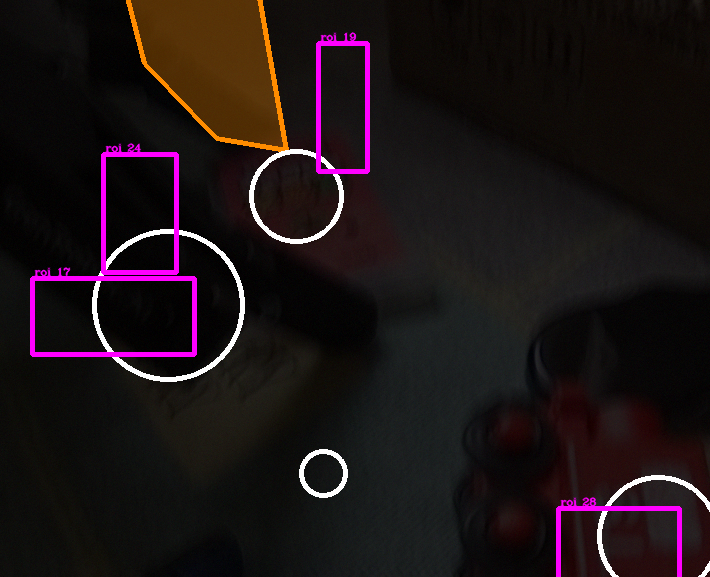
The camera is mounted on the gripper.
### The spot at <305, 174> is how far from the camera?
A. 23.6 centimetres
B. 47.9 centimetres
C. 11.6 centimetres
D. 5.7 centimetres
A. 23.6 centimetres

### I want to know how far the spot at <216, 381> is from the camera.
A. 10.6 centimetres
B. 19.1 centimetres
B. 19.1 centimetres

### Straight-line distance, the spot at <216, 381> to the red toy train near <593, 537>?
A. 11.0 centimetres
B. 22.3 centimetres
A. 11.0 centimetres

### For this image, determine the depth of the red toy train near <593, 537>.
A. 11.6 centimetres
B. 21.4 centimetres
A. 11.6 centimetres

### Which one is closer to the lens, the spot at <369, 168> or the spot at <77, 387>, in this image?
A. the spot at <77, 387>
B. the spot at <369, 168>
A. the spot at <77, 387>

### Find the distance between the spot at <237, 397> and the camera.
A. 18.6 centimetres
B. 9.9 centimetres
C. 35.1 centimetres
A. 18.6 centimetres

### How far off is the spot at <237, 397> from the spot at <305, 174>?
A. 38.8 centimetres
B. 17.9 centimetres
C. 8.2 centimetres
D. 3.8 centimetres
C. 8.2 centimetres

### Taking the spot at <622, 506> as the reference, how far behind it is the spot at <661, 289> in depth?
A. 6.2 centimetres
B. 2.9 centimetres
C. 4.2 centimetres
A. 6.2 centimetres

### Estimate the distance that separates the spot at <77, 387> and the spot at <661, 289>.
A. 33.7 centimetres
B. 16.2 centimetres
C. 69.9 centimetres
B. 16.2 centimetres

